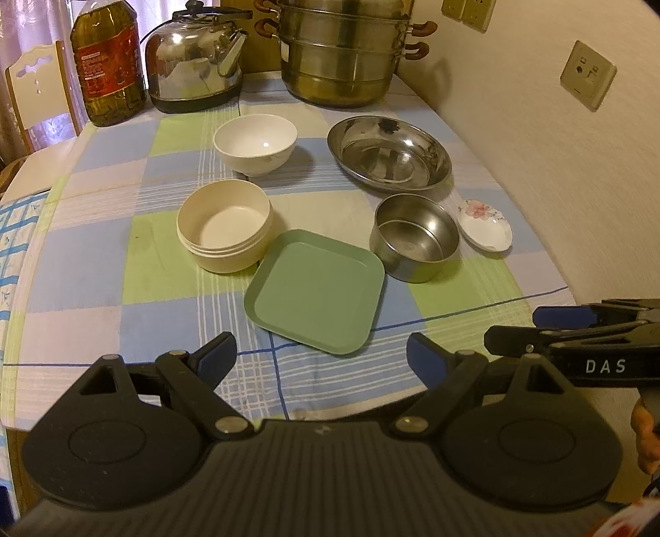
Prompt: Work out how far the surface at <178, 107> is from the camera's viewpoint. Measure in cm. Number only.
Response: 54.9

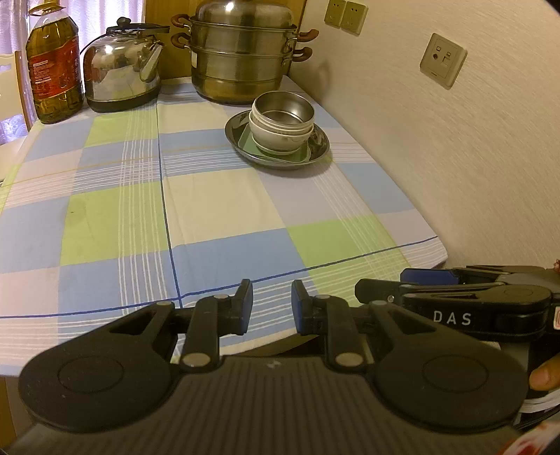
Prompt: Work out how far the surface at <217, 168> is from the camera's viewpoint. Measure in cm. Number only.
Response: 46.0

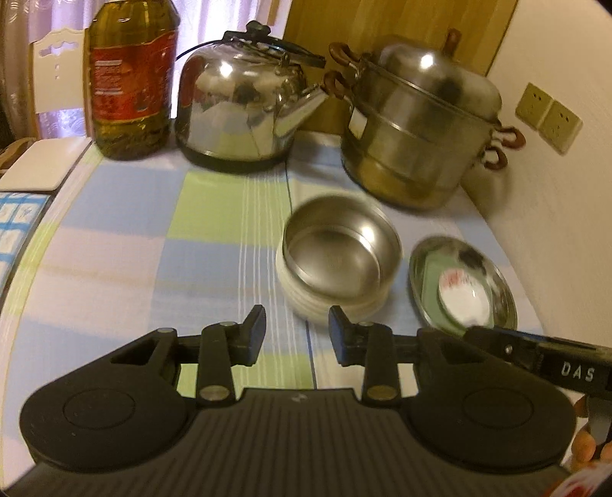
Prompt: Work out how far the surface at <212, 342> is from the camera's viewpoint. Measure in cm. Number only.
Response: 8.6

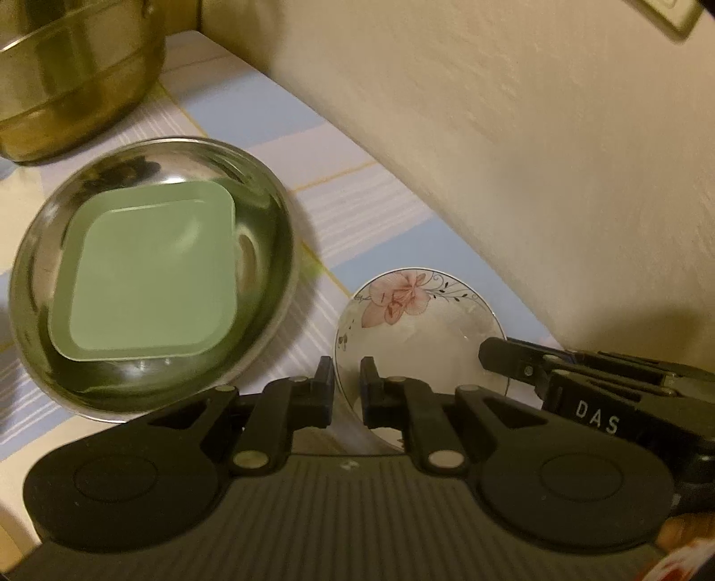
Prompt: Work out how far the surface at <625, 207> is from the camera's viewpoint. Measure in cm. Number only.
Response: 16.3

